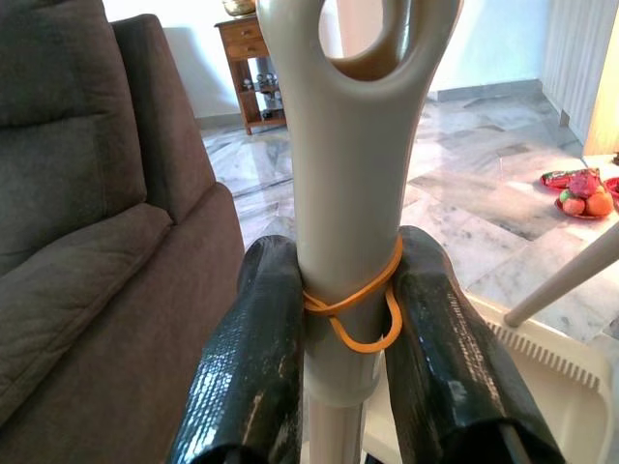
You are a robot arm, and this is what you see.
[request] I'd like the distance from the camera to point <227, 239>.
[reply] 100.7 cm or so.
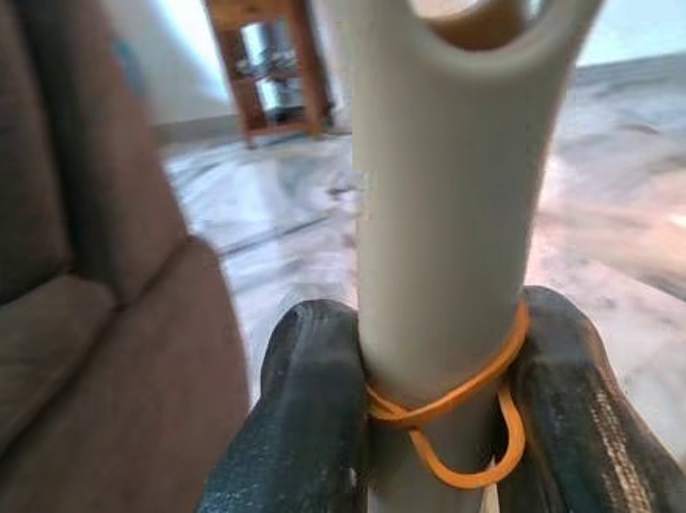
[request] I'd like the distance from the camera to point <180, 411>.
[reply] 89.1 cm or so.
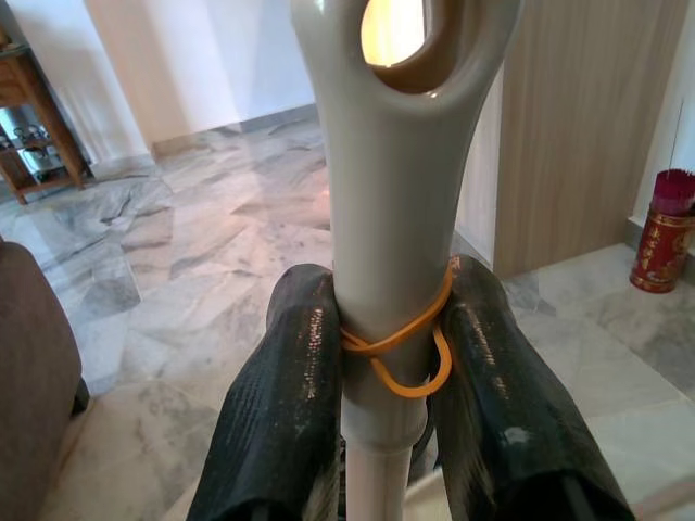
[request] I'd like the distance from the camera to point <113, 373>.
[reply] 122.9 cm or so.
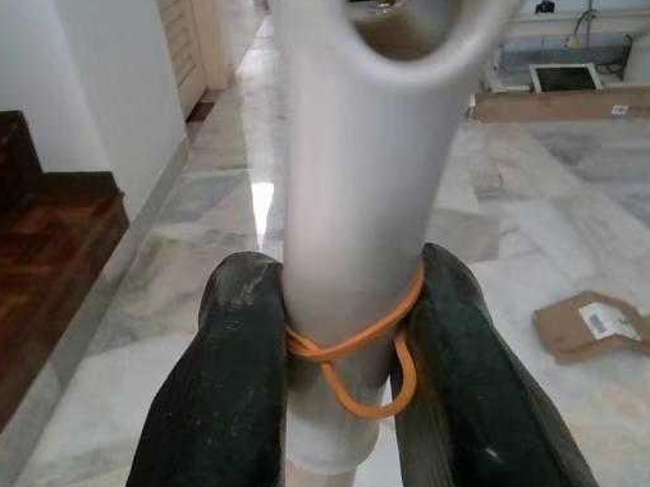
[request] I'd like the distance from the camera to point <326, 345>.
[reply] 7.8 cm or so.
